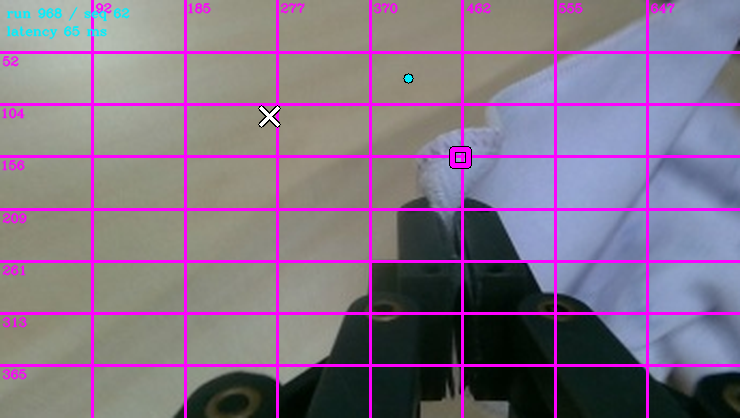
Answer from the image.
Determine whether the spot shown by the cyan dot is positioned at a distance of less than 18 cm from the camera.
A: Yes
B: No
B
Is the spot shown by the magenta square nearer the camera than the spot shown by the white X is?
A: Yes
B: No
A
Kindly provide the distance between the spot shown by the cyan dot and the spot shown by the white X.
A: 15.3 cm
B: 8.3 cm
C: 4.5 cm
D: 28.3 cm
B
